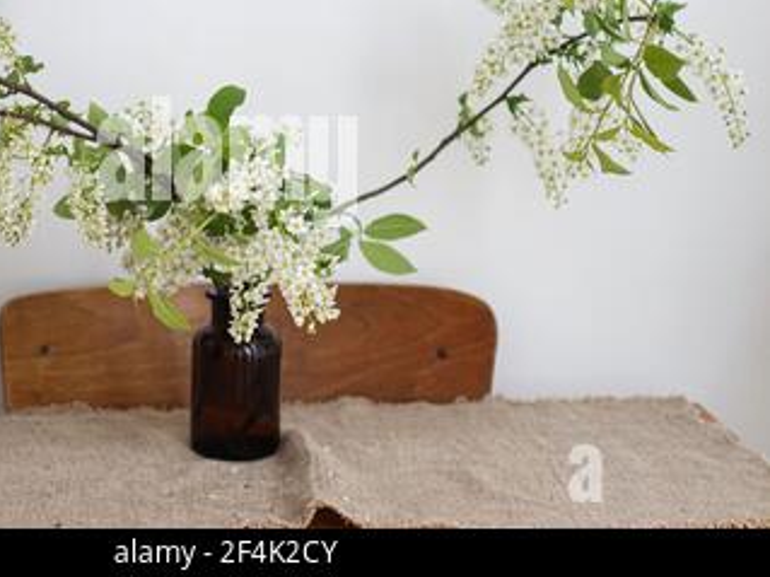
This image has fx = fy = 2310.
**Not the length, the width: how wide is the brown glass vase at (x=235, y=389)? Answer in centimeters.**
6.7 cm

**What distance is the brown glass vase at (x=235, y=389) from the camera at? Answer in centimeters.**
182.9 cm

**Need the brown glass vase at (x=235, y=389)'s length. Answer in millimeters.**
135 mm

